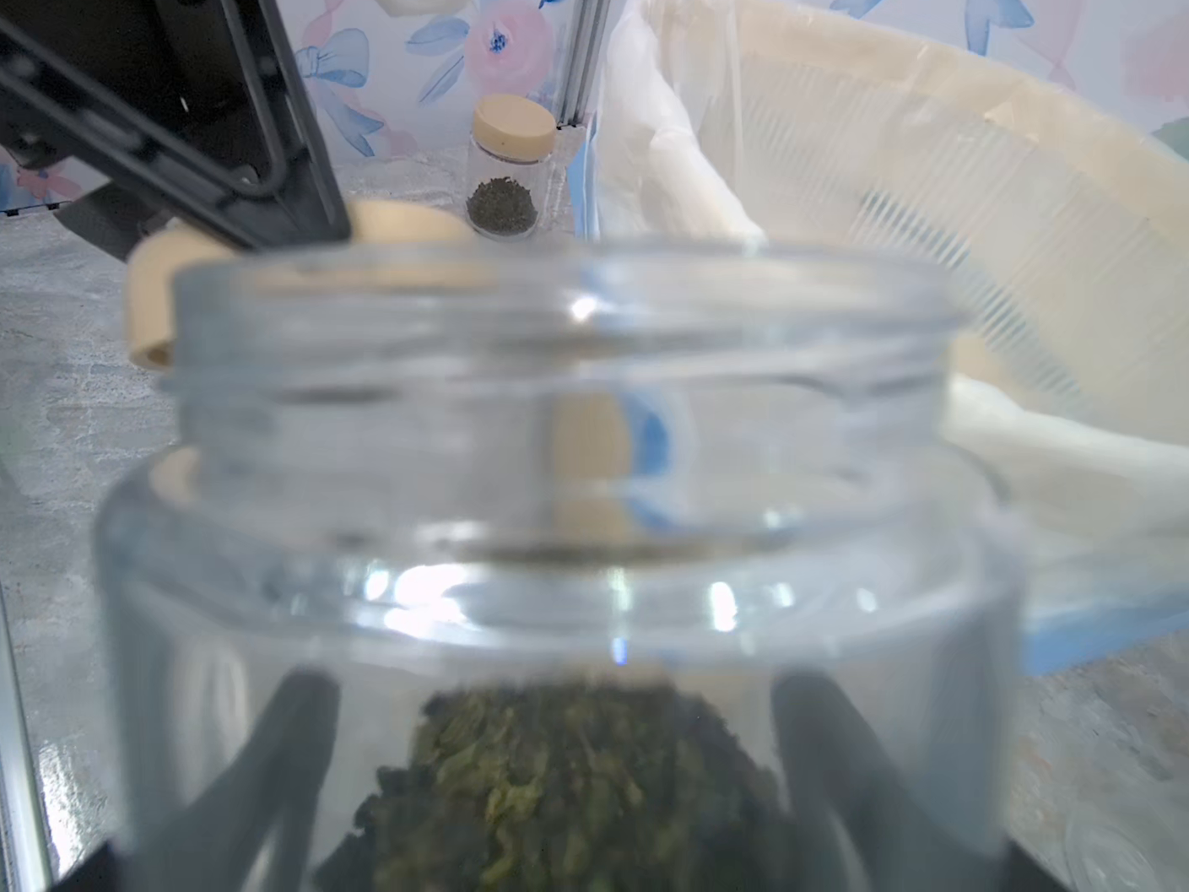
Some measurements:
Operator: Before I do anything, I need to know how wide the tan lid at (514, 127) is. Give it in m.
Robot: About 0.079 m, judging by the image.
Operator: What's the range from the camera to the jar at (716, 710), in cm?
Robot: Depth: 28.1 cm.
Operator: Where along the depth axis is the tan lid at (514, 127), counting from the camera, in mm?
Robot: 542 mm from the camera.
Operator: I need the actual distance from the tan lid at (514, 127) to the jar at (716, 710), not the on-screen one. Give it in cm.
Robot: 47.9 cm
